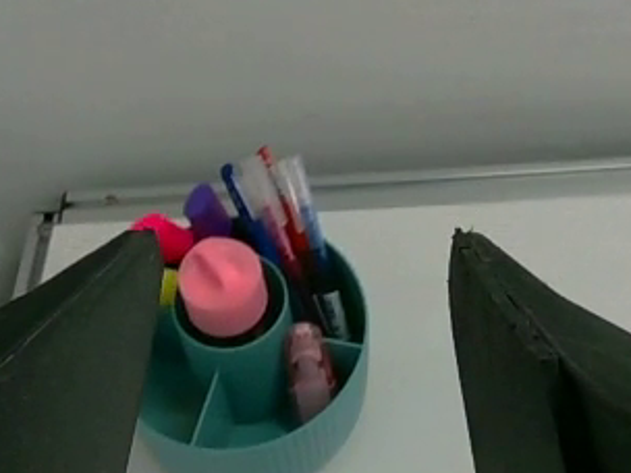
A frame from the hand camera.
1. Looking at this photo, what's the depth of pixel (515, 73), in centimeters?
60.9 cm
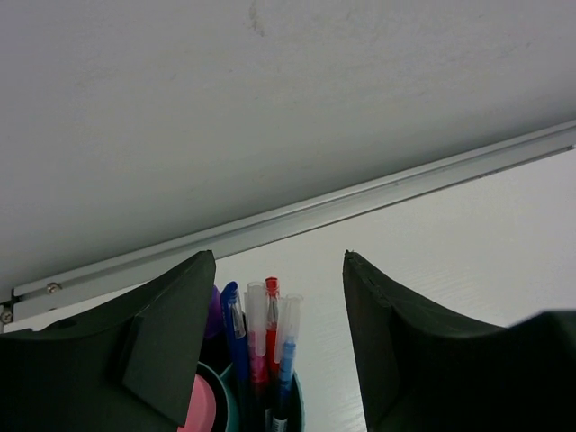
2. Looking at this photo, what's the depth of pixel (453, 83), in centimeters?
39.5 cm
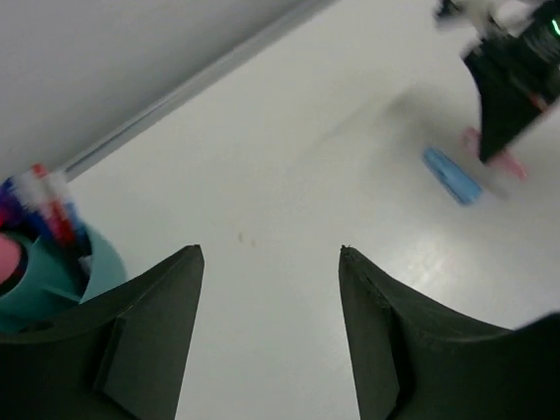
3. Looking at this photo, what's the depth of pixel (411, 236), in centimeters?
43.4 cm
